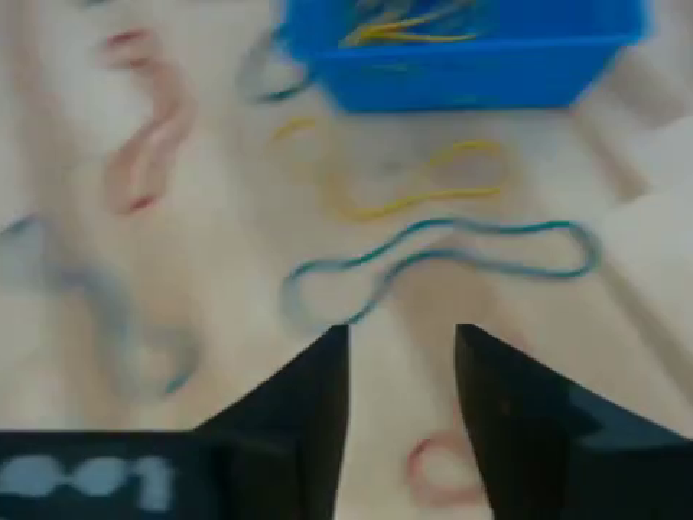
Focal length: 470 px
Q1. From this vantage point, how far off is the spot at <630, 288>? A rough figure will do.
A1. 20 centimetres

Q2. From this vantage point, how far off is the spot at <566, 390>? A rough figure will do.
A2. 7 centimetres

Q3. From this vantage point, how far off is the spot at <621, 373>? A rough figure will do.
A3. 19 centimetres

Q4. From this vantage point, how far off is the spot at <153, 340>? A rough figure will do.
A4. 24 centimetres

